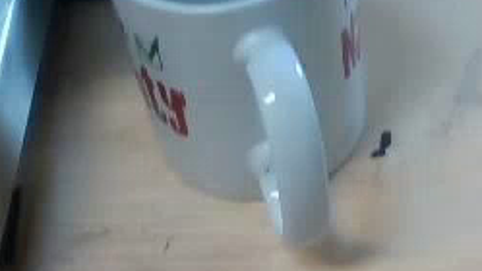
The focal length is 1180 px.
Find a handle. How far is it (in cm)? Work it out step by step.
Location: (287, 161)
Opposite edges: (271, 30), (297, 245)
Apparent size = √((297 − 271)² + (245 − 30)²) = 217 px
Physical size ≈ 6.9 cm
Distance = focal length × physical size ÷ apparent size = 1180 × 6.9 ÷ 217 = 37.5 cm
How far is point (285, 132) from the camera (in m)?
0.347
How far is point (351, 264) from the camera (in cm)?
40.1
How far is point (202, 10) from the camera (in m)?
0.355
